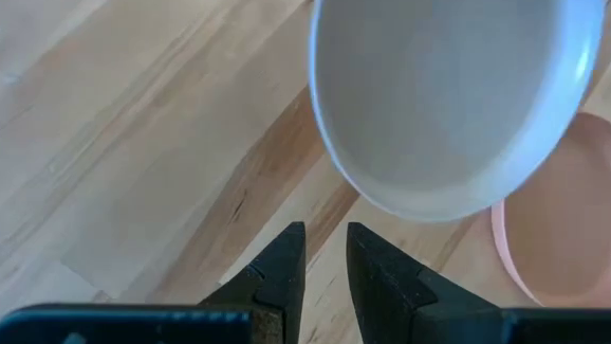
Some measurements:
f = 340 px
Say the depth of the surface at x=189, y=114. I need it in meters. approximately 0.236 meters
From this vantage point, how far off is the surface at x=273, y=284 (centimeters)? approximately 6.5 centimeters
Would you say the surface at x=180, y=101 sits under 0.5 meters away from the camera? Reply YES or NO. YES
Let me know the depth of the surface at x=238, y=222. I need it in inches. approximately 9.5 inches
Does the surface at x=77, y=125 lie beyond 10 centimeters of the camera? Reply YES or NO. YES
